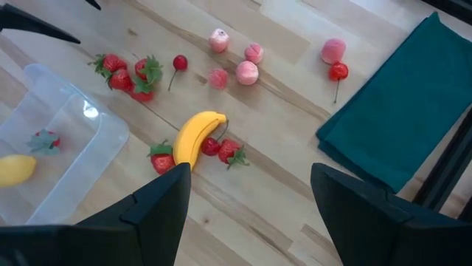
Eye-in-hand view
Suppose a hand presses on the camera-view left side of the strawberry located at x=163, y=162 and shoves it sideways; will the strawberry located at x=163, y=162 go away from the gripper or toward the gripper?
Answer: Toward the gripper.
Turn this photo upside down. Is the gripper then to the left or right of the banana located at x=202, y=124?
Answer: Left.
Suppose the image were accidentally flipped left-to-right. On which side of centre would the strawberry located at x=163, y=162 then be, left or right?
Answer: Right.
